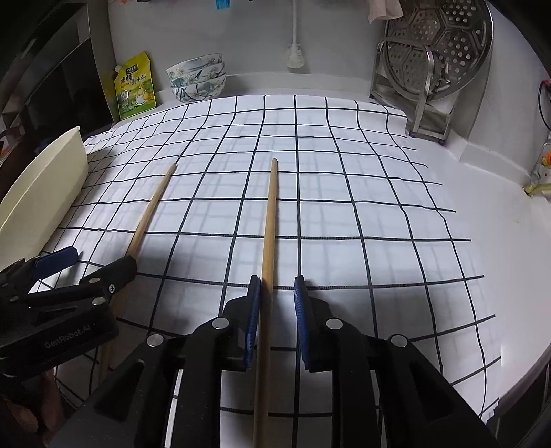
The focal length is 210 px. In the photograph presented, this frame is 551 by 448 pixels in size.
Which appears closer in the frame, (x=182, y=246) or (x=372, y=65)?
(x=182, y=246)

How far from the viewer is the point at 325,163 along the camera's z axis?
0.207m

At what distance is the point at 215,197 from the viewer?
0.180m

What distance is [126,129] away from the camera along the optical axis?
307 mm

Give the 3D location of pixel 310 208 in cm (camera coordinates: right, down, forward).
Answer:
(2.7, -2.1, 16.8)

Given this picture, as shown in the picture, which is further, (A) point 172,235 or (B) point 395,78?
(B) point 395,78

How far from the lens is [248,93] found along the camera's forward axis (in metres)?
0.388

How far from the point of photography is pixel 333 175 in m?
0.194

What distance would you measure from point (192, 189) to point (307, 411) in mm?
199

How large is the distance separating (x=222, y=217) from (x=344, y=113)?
0.242 m

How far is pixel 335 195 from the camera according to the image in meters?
0.177

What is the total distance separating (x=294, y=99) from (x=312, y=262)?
10.19 inches

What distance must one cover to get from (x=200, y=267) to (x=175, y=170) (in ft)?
0.444

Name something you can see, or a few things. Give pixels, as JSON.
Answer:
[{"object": "tub", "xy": [45, 193]}]

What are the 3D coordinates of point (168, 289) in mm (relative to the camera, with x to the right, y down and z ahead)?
(-74, 37, 128)

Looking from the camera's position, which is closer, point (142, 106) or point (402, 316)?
point (402, 316)

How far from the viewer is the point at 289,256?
14.3cm

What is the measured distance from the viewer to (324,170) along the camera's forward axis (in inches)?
7.84
